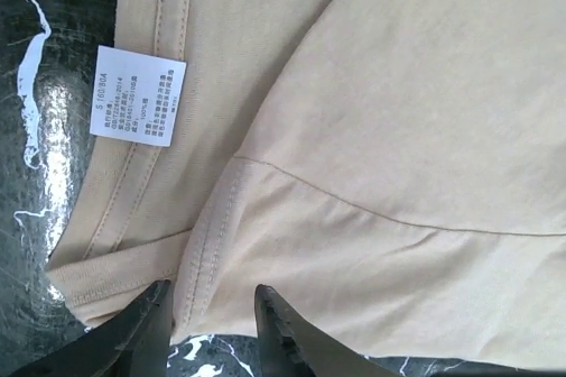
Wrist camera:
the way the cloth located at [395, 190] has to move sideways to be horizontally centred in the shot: left.
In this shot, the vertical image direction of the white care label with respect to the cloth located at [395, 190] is up.
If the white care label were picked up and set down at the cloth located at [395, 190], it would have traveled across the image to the right.
